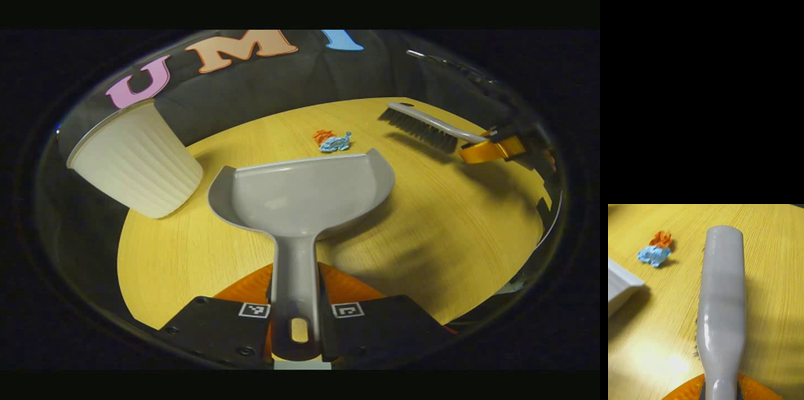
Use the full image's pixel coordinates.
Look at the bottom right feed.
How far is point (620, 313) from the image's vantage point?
0.676 feet

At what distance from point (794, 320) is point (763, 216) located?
9.88 inches

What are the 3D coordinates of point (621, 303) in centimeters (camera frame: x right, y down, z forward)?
(-10.4, 0.1, 20.4)

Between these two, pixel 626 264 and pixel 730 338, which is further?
pixel 626 264

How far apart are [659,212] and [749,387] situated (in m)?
0.384

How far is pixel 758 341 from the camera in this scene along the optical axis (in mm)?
181

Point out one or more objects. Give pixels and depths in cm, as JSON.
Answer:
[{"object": "broom", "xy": [721, 300], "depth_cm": 10.7}]

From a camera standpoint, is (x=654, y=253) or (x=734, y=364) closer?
(x=734, y=364)

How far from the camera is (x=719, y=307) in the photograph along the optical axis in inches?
4.13

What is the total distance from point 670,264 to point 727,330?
0.569 ft

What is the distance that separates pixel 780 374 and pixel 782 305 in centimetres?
9.3

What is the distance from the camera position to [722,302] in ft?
0.350

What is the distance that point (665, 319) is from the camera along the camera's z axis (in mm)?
199

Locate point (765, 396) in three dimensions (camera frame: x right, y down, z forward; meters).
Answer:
(0.037, 0.066, 0.093)

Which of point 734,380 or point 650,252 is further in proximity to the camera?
point 650,252

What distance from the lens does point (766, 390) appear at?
0.099m

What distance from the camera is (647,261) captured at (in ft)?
0.796

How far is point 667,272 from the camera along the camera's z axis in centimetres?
23.4
